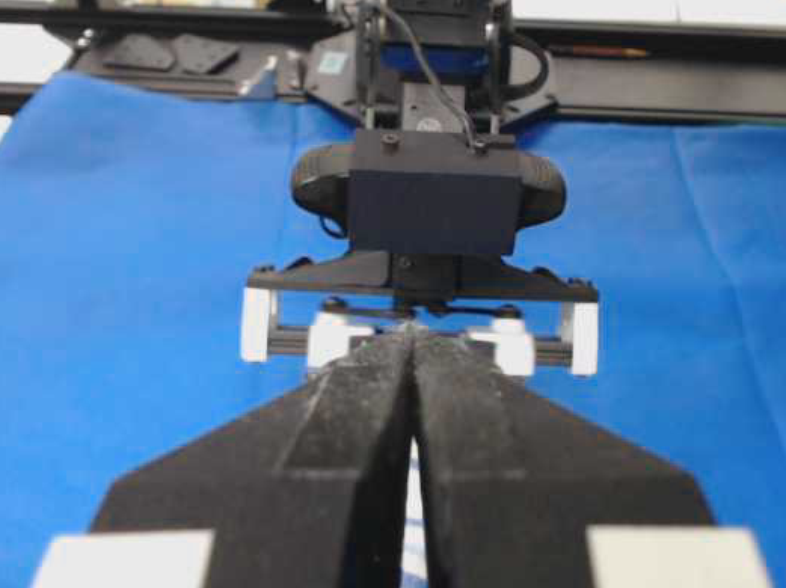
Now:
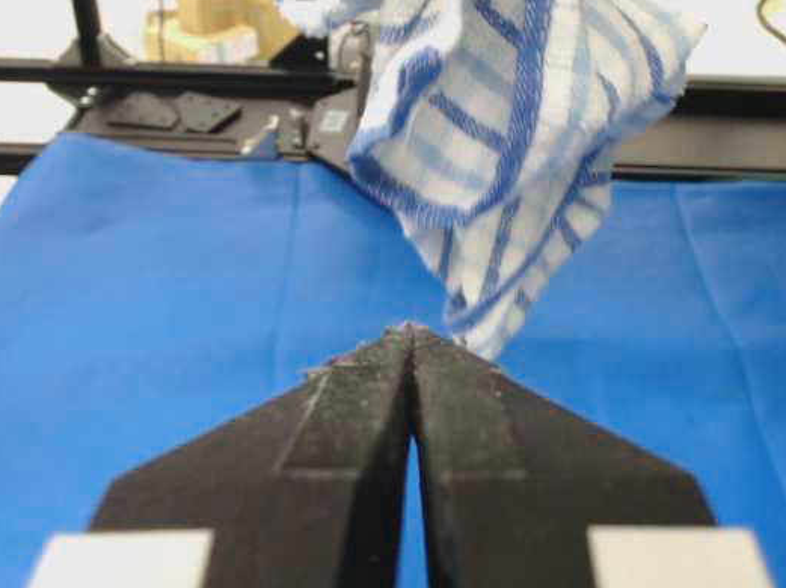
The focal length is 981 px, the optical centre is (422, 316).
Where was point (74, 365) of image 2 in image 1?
[73, 298]
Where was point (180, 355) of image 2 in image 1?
[178, 288]
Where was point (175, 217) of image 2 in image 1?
[173, 156]
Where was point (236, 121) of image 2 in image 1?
[233, 63]
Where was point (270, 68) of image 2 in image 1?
[268, 11]
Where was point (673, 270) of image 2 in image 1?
[670, 211]
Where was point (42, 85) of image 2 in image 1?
[39, 26]
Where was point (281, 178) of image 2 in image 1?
[279, 118]
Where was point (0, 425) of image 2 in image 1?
[0, 355]
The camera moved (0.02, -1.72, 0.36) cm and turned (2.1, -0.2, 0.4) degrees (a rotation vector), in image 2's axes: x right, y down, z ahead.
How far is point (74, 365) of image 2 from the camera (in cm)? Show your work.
Same point in image 1: (73, 298)
Lens distortion: small
Corrected for the turn = (73, 298) rotated by (-2.1, 0.2, -0.4) degrees = (77, 336)
Shift in y = 336 - 365 = -29 px
Pixels from centre = 336 - 316 = 20 px
Depth = (focal length * move down - pixels from centre * move ahead) / shift = (981 * (-1.72) - 20 * 0.36) / (-29) = (-1687.32 - 7.2) / (-29) = -1694.52 / (-29) = 58.4 cm
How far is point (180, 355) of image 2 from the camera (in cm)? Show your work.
Same point in image 1: (178, 288)
Lens distortion: small
Corrected for the turn = (178, 288) rotated by (-2.1, 0.2, -0.4) degrees = (182, 326)
Shift in y = 326 - 355 = -29 px
Pixels from centre = 326 - 316 = 10 px
Depth = (focal length * move down - pixels from centre * move ahead) / shift = (981 * (-1.72) - 10 * 0.36) / (-29) = (-1687.32 - 3.6) / (-29) = -1690.92 / (-29) = 58.3 cm
